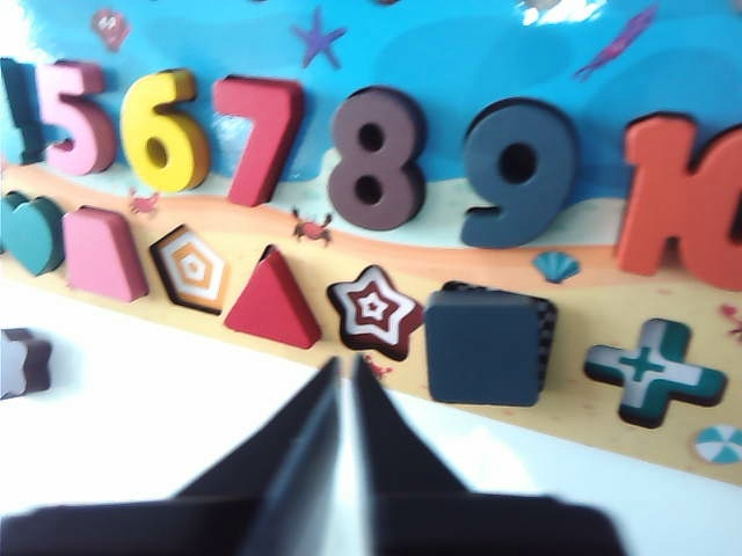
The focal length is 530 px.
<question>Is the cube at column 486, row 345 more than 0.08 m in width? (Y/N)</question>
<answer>N</answer>
